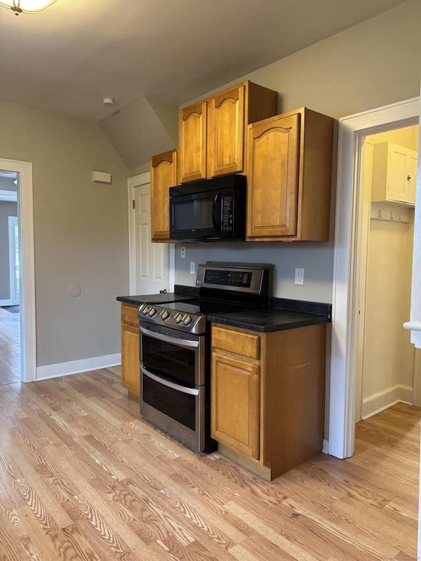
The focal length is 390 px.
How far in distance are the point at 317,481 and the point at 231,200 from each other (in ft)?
5.81

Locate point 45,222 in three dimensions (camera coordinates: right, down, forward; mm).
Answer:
(-1656, -582, 3900)

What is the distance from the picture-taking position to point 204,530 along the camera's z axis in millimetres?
1810

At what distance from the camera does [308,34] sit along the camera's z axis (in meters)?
2.36

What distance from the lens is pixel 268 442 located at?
2.16 m

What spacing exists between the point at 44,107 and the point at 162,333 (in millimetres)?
2633

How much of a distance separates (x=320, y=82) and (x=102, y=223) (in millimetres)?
2716

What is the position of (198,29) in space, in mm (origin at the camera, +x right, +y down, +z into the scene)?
(-69, -1505, 2324)

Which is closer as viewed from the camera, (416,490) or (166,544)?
(166,544)

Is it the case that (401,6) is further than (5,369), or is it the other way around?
(5,369)

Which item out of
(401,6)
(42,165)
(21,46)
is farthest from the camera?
(42,165)

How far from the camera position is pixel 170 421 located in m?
2.71

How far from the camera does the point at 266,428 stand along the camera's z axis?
214cm

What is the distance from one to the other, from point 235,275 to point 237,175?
0.77 m

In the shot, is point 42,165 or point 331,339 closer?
point 331,339

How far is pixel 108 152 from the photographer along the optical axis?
170 inches

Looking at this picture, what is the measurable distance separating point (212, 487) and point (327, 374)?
0.98 meters

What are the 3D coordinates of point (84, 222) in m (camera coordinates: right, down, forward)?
(-1.36, -0.62, 4.18)

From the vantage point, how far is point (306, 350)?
2344 millimetres

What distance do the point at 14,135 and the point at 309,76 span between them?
275 centimetres

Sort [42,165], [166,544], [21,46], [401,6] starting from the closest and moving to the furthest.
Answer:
[166,544]
[401,6]
[21,46]
[42,165]

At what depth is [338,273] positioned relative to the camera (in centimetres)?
240

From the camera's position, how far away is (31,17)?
2229mm
